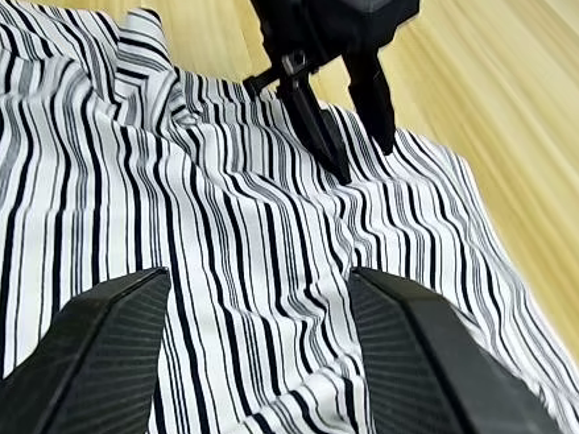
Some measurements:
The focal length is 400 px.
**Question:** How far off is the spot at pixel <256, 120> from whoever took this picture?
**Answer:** 10.8 inches

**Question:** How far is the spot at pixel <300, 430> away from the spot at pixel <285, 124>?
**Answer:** 7.6 inches

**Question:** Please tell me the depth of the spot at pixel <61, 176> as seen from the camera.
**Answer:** 7.9 inches

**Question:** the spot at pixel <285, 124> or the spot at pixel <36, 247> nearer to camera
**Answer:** The spot at pixel <36, 247>

